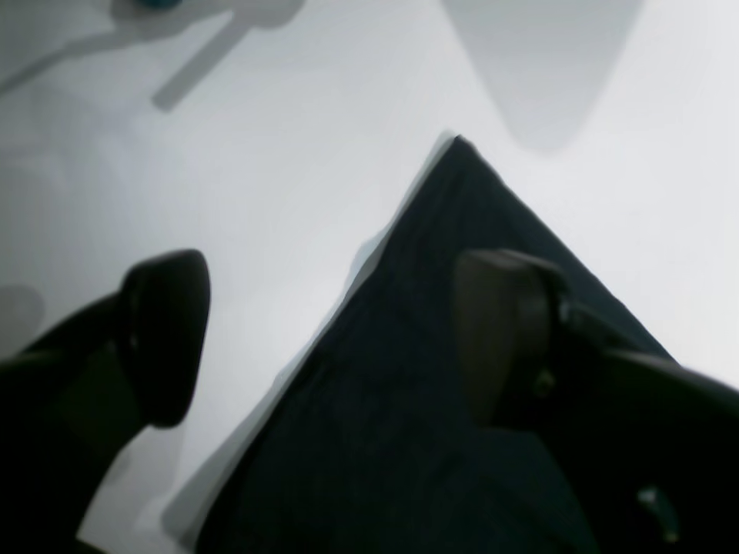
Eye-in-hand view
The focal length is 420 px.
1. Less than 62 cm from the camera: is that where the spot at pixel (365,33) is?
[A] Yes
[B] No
[A] Yes
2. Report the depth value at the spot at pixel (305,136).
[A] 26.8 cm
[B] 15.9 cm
[A] 26.8 cm
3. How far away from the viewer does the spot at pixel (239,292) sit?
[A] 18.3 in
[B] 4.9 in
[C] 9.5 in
[C] 9.5 in
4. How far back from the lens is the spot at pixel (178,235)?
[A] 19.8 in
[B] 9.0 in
[B] 9.0 in
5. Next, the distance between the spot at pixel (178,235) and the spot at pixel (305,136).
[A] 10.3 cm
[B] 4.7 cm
[A] 10.3 cm
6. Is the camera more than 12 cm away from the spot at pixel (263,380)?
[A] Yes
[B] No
[A] Yes
